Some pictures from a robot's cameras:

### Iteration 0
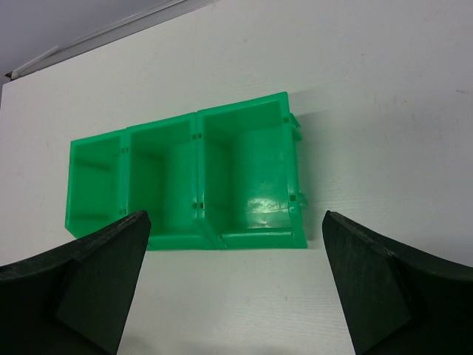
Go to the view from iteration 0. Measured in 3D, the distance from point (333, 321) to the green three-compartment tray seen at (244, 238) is 14.5 cm.
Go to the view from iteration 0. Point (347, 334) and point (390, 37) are 36.9 cm apart.

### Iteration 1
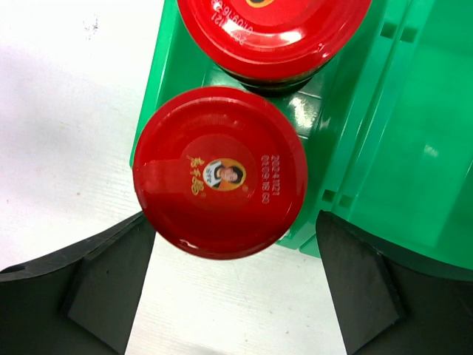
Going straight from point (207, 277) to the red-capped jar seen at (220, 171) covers 18.9 cm.
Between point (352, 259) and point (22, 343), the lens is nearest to point (22, 343).
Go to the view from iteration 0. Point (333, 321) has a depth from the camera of 34.4 cm.
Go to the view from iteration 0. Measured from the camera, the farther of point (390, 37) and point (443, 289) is point (390, 37).

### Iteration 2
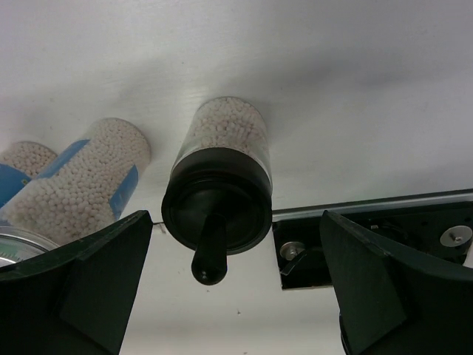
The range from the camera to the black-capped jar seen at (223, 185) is 14.6 cm.
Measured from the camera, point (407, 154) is 25.1 cm away.
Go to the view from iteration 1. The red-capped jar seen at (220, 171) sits 10.5 cm from the camera.

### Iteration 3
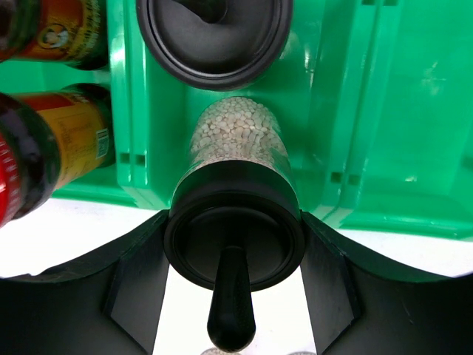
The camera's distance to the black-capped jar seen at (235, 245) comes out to 12.0 cm.
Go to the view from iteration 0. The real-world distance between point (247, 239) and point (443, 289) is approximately 30.9 cm.
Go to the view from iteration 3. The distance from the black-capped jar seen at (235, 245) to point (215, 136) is 6.2 cm.
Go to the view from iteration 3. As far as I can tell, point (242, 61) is 11.2 cm from the camera.
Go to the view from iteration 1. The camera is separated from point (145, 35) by 23.3 cm.
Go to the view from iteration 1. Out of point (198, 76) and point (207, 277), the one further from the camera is point (207, 277).
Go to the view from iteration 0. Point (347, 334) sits 33.6 cm from the camera.
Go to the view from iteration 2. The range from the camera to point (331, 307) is 37.9 cm.
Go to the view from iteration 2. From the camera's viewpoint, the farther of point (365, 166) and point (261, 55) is point (365, 166).
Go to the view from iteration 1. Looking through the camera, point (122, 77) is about 24.1 cm away.
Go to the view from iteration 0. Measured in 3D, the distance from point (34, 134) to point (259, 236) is 59.1 cm.
